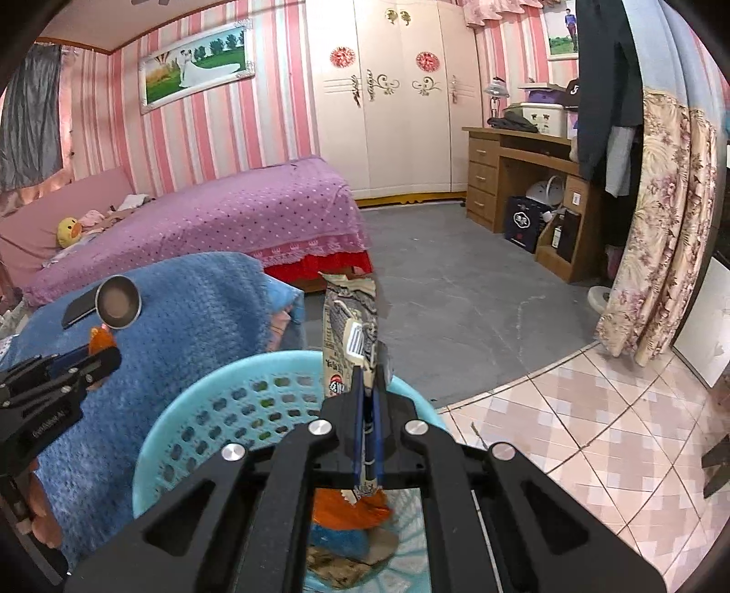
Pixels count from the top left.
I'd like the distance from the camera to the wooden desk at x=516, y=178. In camera coordinates, the wooden desk at x=516, y=178 has a depth of 1562 mm.
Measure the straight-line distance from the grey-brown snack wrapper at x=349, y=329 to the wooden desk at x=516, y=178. The grey-brown snack wrapper at x=349, y=329 and the wooden desk at x=516, y=178 are 1933 mm apart.
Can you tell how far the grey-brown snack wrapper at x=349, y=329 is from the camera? The camera sees the grey-brown snack wrapper at x=349, y=329 at a depth of 138 mm.
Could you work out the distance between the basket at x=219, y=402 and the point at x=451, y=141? The distance from the basket at x=219, y=402 to the point at x=451, y=141 is 2694 mm.
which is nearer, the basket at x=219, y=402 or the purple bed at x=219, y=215 Between the basket at x=219, y=402 and the purple bed at x=219, y=215, the one more in the foreground is the basket.
